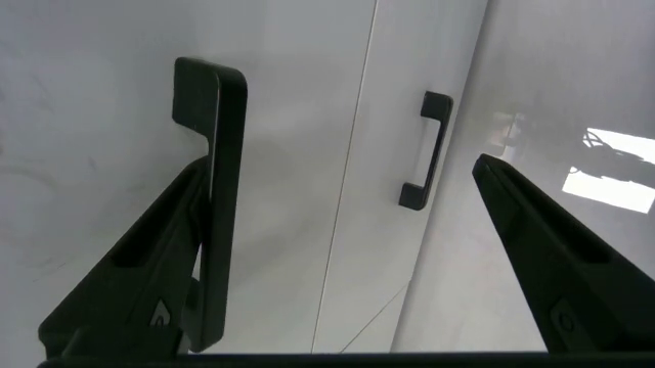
**Question:** Tell me how far into the scene the spot at (172, 156) sits, measured from the camera.
**Answer:** 11.2 centimetres

**Question:** From this vantage point, how far off is the spot at (505, 89)?
**Answer:** 43.0 centimetres

**Question:** What's the depth of the spot at (460, 278) in this frame?
**Answer:** 50.2 centimetres

**Question:** From the camera, how far is the spot at (556, 173)?
**Answer:** 41.1 centimetres

**Question:** In this picture, how far from the camera is the spot at (43, 193)?
**Answer:** 8.7 centimetres

**Question:** Work out how far the spot at (621, 124) is from the camera's viewpoint.
**Answer:** 36.8 centimetres

**Question:** depth of the spot at (504, 126)
**Answer:** 43.7 centimetres

